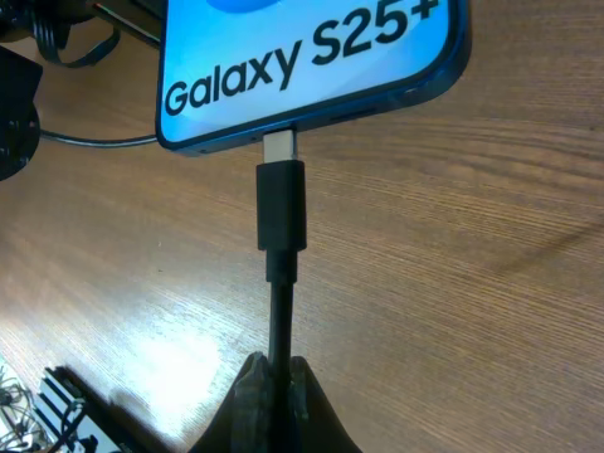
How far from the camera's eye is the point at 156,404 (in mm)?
406

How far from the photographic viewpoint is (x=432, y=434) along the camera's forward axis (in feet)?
0.885

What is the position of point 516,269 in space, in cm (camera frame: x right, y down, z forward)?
(13.4, 2.7, 26.1)

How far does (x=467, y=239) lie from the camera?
280mm

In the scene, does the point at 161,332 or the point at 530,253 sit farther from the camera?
the point at 161,332

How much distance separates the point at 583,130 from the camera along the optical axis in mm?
256

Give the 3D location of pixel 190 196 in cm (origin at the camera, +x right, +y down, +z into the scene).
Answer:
(-11.9, -3.2, 43.1)

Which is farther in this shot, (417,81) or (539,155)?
(539,155)

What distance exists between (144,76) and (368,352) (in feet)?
1.444

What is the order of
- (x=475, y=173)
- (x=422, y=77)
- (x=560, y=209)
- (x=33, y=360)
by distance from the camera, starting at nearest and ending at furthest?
(x=422, y=77), (x=560, y=209), (x=475, y=173), (x=33, y=360)

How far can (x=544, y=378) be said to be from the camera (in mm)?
244

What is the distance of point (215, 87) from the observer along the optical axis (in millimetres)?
95

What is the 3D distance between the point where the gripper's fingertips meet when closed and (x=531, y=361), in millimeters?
214

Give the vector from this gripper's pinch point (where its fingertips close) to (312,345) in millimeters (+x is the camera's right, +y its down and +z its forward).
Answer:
(13, 60, 231)

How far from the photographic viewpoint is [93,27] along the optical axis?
614 millimetres

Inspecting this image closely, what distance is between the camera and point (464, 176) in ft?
0.944

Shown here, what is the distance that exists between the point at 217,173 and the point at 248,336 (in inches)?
6.59

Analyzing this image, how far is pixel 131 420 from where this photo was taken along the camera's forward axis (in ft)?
1.384

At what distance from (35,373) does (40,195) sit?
0.262 meters

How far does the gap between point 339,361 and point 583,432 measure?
15.1 cm

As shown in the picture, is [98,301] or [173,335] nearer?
[173,335]

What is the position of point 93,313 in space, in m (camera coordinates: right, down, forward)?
(-0.256, 0.107, 0.488)

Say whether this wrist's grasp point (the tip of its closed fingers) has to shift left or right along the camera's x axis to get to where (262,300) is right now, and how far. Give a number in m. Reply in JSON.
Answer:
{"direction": "left", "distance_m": 0.031}

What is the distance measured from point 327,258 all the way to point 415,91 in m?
0.265

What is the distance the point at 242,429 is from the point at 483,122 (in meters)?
0.283

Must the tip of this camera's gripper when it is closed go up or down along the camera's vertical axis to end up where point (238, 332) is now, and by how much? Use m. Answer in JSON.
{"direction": "down", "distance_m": 0.061}

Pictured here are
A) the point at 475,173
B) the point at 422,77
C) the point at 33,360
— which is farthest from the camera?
the point at 33,360
